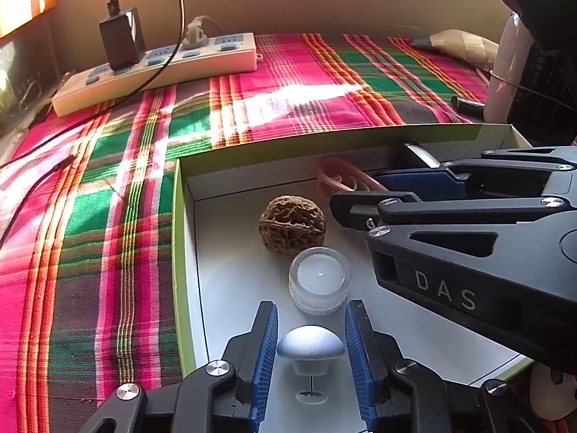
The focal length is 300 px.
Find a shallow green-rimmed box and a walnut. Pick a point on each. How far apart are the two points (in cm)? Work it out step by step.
Shallow green-rimmed box: pixel (178, 272), depth ≈ 10.9 cm
Walnut: pixel (293, 228), depth ≈ 13.3 cm
Difference across the image ≈ 4.7 cm
Depth difference = 13.3 - 10.9 = 2.4 cm
Total distance = √(difference across the image² + depth difference²) = √(4.7² + 2.4²) = 5.3 cm
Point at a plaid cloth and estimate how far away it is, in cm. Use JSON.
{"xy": [89, 203], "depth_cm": 16.9}
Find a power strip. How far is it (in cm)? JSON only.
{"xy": [153, 68], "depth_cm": 25.2}
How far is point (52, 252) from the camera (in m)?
0.145
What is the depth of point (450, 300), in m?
0.064
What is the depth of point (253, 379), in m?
0.075
